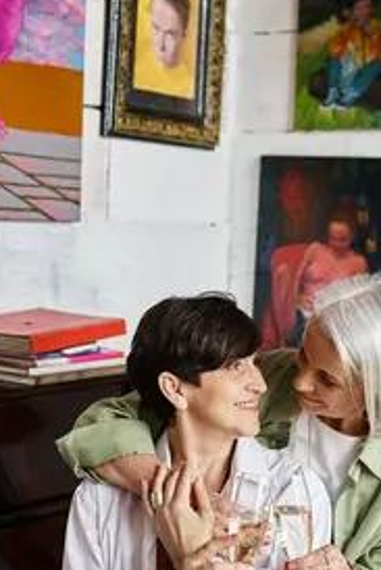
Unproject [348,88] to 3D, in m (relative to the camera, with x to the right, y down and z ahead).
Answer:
(0.52, -0.65, 3.79)

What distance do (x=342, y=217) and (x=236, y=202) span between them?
0.45 m

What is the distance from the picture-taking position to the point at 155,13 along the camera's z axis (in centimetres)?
366

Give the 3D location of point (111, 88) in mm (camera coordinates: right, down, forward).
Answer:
(-236, -589, 3468)

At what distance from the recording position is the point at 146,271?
3.72m

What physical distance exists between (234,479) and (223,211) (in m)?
2.14

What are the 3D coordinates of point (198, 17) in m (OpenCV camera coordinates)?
(0.03, -0.90, 3.87)

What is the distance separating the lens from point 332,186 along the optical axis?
382 centimetres

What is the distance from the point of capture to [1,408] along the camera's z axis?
8.58 ft

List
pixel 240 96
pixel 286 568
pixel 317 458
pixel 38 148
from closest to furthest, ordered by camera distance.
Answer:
pixel 286 568, pixel 317 458, pixel 38 148, pixel 240 96

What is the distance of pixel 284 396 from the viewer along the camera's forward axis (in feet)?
8.05

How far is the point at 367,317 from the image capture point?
2158 millimetres

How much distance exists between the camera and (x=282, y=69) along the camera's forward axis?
13.0 ft

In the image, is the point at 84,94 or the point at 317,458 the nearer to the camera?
the point at 317,458

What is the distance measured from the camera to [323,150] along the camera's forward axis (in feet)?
12.7

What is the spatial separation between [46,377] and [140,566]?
2.67 feet

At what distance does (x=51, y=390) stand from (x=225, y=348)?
81 cm

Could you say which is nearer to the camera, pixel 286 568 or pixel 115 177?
pixel 286 568

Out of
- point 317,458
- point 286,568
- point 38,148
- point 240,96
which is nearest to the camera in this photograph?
point 286,568

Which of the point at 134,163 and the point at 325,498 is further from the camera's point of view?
the point at 134,163

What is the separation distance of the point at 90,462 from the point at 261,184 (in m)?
2.02

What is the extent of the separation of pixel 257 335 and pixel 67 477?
2.74 feet

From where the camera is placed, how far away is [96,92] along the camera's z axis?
346 centimetres
